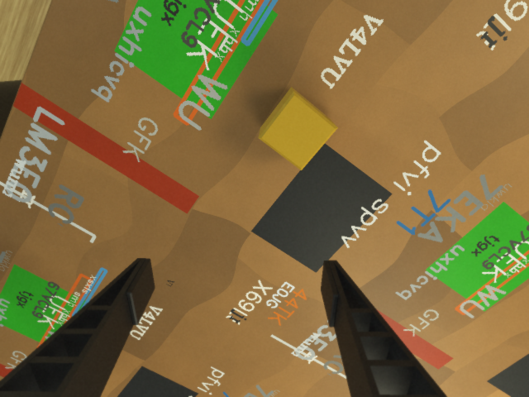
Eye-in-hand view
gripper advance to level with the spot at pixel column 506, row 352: 105 mm
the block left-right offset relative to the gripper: 30 mm right
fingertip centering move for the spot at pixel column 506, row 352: 236 mm right; 171 mm down
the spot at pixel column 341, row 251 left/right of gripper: right
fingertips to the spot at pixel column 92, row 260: 195 mm
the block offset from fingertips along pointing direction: 80 mm
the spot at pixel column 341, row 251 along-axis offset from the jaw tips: 111 mm
